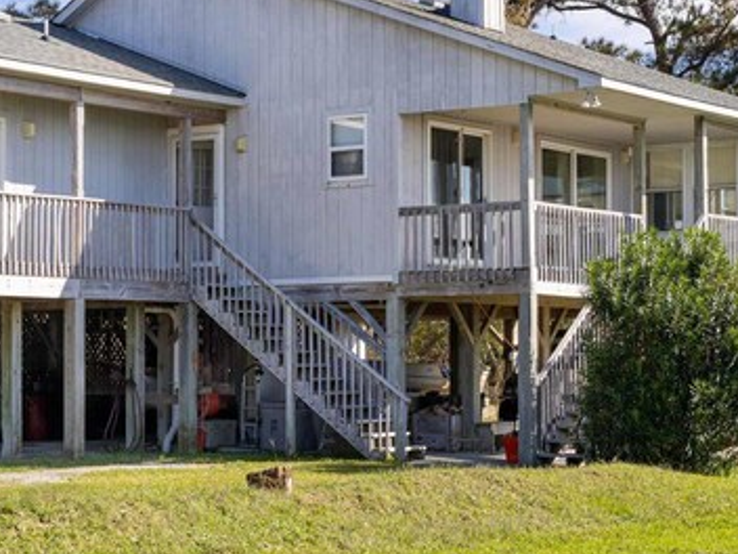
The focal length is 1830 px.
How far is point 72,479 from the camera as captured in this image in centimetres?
1845

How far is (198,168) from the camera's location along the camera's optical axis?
2638cm

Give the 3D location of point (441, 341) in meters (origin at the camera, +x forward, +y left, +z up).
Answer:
(38.39, -1.51, -1.34)

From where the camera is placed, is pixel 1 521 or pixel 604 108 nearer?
pixel 1 521

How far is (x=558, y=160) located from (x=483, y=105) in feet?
19.5

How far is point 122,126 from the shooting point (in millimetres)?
25659

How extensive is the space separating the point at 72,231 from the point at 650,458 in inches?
302

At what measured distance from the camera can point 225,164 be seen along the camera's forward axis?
26.0 metres

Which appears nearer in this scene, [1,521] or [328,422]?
[1,521]

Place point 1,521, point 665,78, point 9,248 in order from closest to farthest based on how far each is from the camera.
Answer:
point 1,521 < point 9,248 < point 665,78

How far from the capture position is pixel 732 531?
57.9 ft

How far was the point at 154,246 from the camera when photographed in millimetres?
24335

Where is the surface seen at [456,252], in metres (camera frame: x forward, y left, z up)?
(24.04, -1.14, 0.32)

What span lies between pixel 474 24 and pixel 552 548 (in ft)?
38.9

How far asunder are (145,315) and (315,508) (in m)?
11.0

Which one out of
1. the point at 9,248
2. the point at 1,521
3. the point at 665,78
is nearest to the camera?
the point at 1,521

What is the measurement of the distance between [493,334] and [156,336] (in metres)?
5.98

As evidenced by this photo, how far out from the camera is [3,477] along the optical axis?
18980 millimetres

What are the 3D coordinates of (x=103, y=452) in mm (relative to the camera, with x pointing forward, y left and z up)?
(24151, 3523, -2330)

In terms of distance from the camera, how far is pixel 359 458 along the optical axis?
75.8 ft

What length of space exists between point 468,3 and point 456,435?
621 cm

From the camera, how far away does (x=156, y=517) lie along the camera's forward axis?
49.5 ft

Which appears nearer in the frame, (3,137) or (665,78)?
(3,137)
